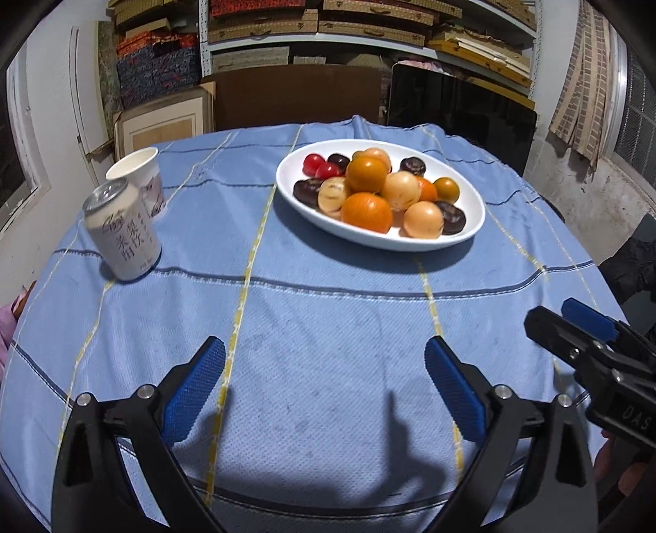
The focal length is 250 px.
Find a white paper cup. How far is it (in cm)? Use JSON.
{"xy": [140, 167], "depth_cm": 20.3}
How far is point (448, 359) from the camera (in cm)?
8.8
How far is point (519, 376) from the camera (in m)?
0.149
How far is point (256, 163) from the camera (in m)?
0.371
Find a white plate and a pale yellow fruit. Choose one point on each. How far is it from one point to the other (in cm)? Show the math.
White plate: at (290, 171), depth ~ 29.7 cm
Pale yellow fruit: at (402, 189), depth ~ 22.5 cm
Gap across the image ~ 12.6 cm
Depth gap = 29.7 - 22.5 = 7.2 cm
Total distance = sqrt(gap across the image**2 + depth gap**2) = sqrt(12.6**2 + 7.2**2) = 14.5 cm
